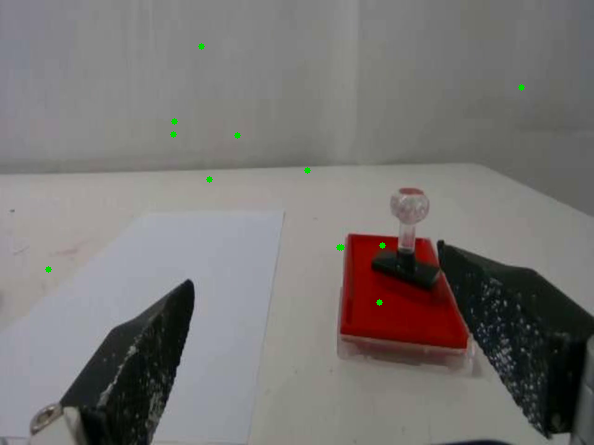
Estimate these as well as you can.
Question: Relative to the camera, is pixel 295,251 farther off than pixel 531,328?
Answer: Yes.

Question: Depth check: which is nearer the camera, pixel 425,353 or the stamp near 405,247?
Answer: Pixel 425,353.

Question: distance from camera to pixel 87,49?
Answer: Roughly 23.0 inches.

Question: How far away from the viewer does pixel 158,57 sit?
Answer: Roughly 23.2 inches.

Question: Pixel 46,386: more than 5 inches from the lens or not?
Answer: Yes.

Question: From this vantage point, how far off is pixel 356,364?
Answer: Roughly 8.5 inches.

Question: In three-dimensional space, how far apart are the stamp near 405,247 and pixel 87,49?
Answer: Roughly 25.9 inches.

